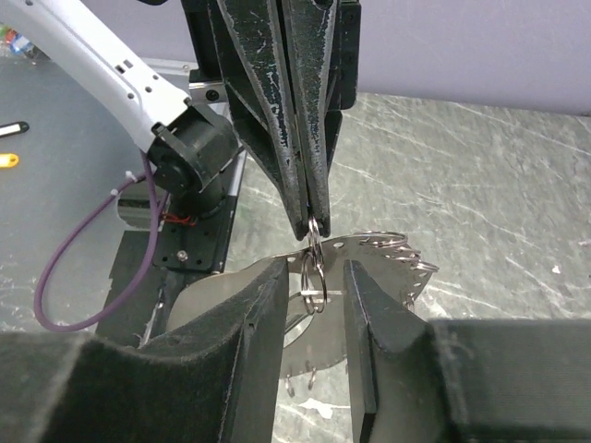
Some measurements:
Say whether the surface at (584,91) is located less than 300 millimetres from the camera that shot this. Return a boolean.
false
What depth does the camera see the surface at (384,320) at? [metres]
0.085 metres
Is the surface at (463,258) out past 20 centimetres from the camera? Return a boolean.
true
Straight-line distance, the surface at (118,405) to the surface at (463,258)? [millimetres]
528 millimetres
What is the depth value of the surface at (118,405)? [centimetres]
4.0 centimetres
